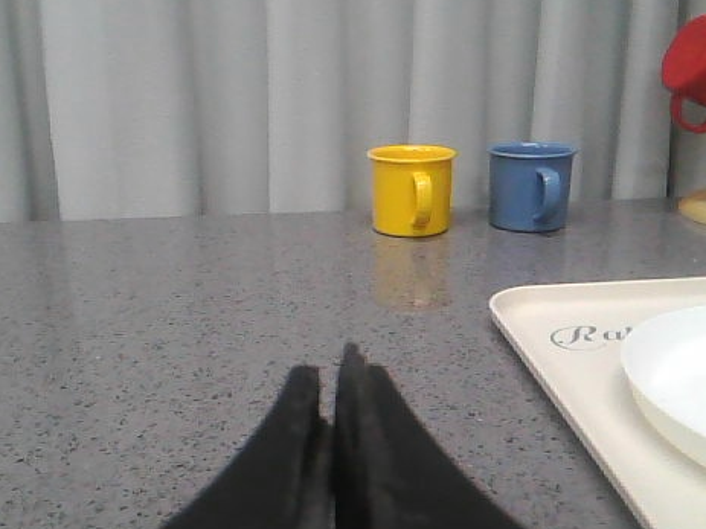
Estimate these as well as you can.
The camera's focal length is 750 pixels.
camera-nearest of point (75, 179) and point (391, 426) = Point (391, 426).
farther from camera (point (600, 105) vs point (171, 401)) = Point (600, 105).
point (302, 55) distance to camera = 68.9 cm.
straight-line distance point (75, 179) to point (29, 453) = 43.2 cm.
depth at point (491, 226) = 67.2 cm.
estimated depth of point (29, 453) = 32.2 cm.
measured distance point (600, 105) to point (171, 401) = 55.3 cm.
